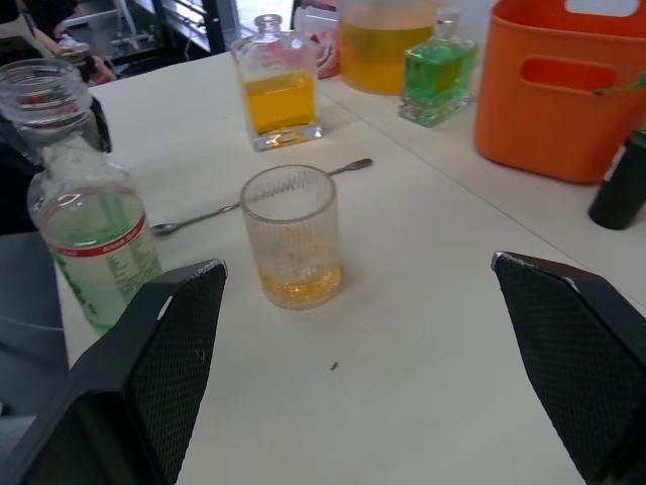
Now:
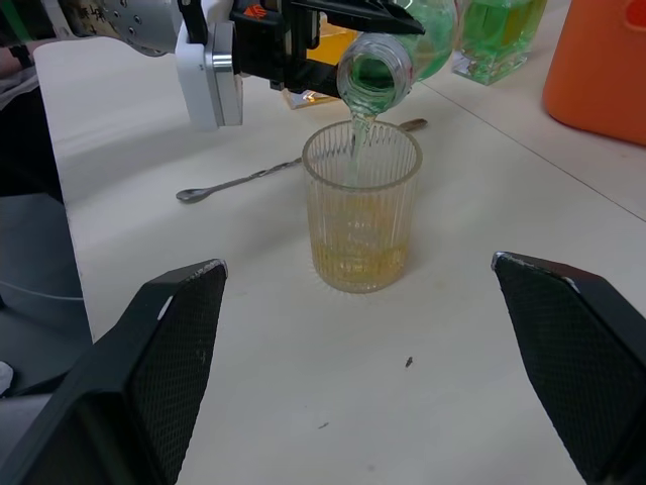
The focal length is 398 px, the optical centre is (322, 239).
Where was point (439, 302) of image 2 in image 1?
[367, 316]
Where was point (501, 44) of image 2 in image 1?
[436, 93]
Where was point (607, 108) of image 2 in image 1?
[522, 148]
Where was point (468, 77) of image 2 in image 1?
[413, 120]
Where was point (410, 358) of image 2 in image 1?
[338, 362]
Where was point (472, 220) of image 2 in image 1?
[403, 246]
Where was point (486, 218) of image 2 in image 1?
[414, 244]
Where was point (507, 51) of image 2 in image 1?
[444, 98]
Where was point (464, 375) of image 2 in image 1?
[382, 375]
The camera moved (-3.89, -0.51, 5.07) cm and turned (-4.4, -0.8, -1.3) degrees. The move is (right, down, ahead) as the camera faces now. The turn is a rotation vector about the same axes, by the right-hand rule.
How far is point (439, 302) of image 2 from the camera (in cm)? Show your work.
Same point in image 1: (367, 316)
Lens distortion: small
With the camera's turn undone = (367, 316) rotated by (4.4, 0.8, 1.3) degrees = (371, 286)
Shift in x = 371 − 439 = -68 px
Pixels from centre = 371 − 322 = 49 px
Depth = (focal length × move right − pixels from centre × move ahead) / shift = (398 × (-3.89) − 49 × 5.07) / (-68) = (-1548.22 − 248.43) / (-68) = -1796.65 / (-68) = 26.4 cm
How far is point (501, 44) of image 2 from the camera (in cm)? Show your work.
Same point in image 1: (436, 93)
Lens distortion: small
With the camera's turn undone = (436, 93) rotated by (4.4, 0.8, 1.3) degrees = (450, 59)
Shift in x = 450 − 501 = -51 px
Pixels from centre = 450 − 322 = 128 px
Depth = (focal length × move right − pixels from centre × move ahead) / shift = (398 × (-3.89) − 128 × 5.07) / (-51) = (-1548.22 − 648.96) / (-51) = -2197.18 / (-51) = 43.1 cm
